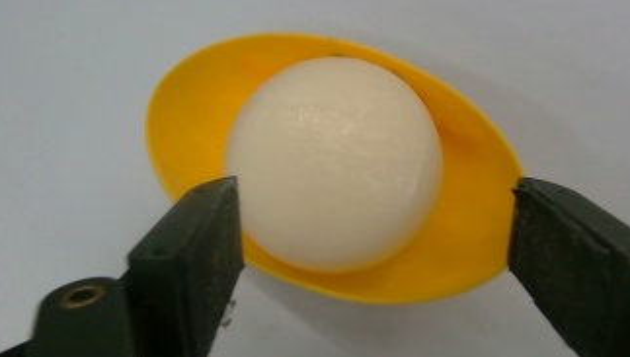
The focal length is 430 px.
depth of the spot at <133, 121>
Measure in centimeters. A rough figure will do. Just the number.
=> 23
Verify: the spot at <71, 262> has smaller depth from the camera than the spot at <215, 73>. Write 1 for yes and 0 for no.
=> 0
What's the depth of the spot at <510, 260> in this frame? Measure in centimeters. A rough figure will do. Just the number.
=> 10
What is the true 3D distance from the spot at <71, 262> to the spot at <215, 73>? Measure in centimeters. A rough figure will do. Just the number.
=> 13
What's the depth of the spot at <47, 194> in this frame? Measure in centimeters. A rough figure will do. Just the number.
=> 23
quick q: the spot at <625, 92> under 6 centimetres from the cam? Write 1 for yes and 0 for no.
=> 0
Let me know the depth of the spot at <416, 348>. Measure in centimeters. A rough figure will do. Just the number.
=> 16
